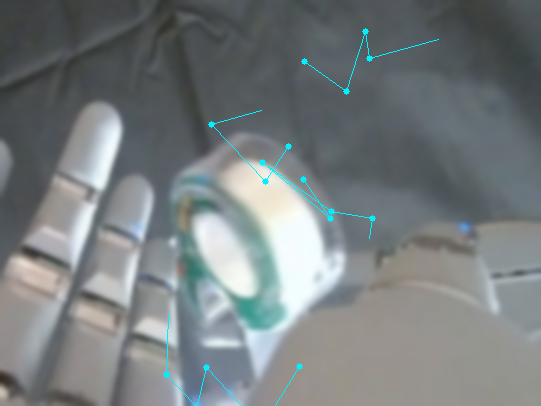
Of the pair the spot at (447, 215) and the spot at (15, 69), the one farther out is the spot at (447, 215).
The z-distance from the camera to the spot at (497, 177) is 69.9 cm.
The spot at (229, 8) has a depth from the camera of 57.9 cm.
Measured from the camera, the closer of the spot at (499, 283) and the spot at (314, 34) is the spot at (499, 283).
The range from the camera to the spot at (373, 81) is 64.0 cm.
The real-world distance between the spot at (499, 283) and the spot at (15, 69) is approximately 45.6 cm.
